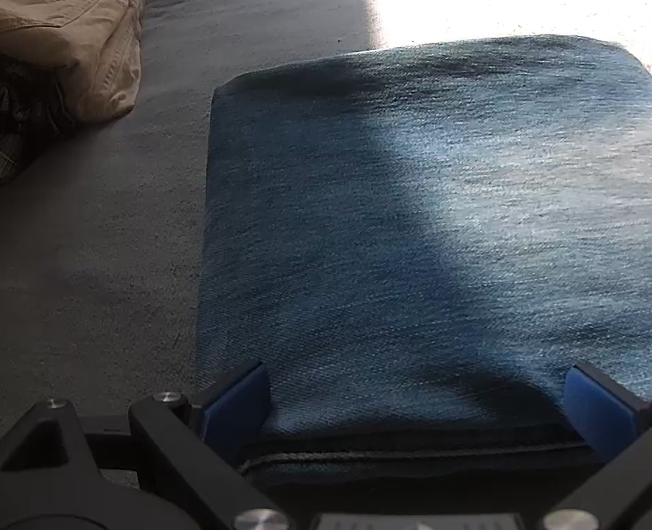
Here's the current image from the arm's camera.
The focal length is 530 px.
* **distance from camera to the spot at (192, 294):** 0.232 metres.
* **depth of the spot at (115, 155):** 0.321 metres.
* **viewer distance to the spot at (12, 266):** 0.271 metres.
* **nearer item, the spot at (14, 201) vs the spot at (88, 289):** The spot at (88, 289).
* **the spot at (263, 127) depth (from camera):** 0.225 metres.
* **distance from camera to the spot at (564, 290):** 0.167 metres.
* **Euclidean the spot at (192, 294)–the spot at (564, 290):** 0.156 metres.
